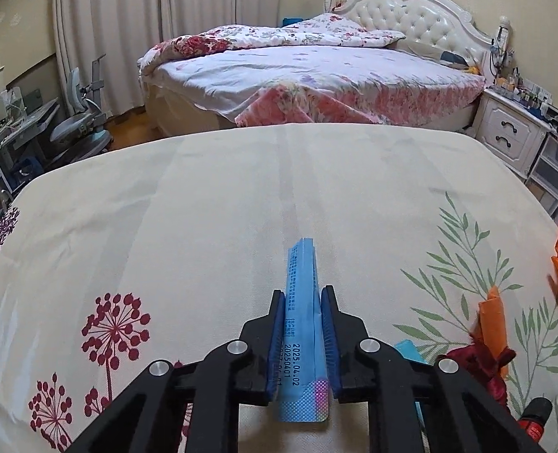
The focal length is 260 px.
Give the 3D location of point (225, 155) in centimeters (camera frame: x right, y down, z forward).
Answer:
(-5.6, -7.4, 25.9)

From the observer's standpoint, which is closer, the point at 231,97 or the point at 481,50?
the point at 231,97

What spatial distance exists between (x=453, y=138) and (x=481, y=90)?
148.2 cm

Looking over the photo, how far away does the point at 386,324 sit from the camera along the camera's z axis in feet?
0.424

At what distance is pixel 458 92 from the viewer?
0.914 m

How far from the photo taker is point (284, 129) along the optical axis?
297mm

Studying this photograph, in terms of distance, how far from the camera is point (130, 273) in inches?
6.29

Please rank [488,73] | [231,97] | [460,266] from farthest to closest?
[488,73] → [231,97] → [460,266]

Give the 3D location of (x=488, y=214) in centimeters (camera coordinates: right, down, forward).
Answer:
(20.0, -1.4, 18.7)

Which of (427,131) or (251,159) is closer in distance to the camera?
(251,159)

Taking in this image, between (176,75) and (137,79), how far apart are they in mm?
1797

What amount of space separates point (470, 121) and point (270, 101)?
1.629 m

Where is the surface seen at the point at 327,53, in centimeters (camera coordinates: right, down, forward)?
(18.2, -71.9, 88.1)

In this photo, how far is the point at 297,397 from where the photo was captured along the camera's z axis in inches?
3.65

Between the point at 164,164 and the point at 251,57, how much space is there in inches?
29.97

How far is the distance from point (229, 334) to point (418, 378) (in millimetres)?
101

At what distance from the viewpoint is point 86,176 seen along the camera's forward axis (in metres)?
0.259

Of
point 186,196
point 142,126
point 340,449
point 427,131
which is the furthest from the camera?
point 142,126

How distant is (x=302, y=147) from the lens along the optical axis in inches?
10.37

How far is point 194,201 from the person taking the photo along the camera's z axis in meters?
0.209

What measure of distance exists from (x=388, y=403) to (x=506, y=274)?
0.179 m

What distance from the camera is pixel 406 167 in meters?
0.237

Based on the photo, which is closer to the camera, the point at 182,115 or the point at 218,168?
the point at 218,168
